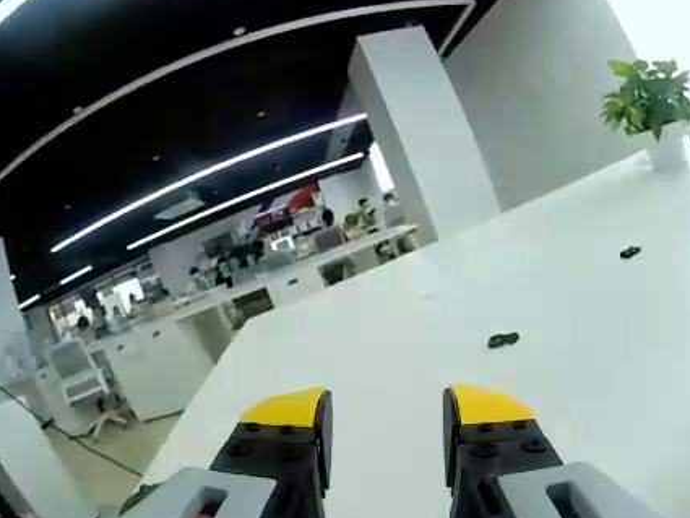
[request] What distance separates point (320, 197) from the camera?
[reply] About 4.87 m.
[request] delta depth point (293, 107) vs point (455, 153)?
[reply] That's about 1.10 m.
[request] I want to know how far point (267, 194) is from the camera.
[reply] 4.94 m or so.
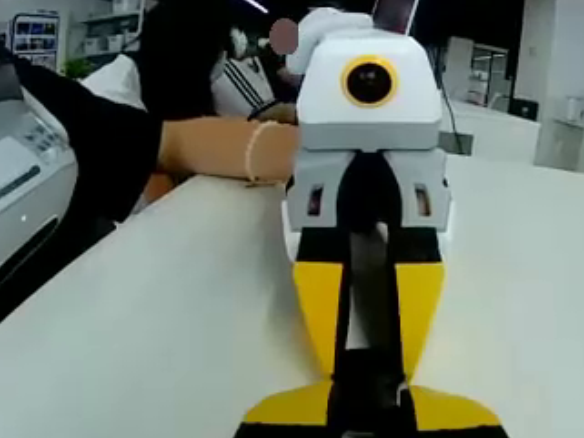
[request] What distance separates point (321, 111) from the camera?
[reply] About 0.17 m.
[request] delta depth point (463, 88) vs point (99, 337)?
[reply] That's about 4.94 m.
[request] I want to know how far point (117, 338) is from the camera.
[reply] 0.16 m or so.
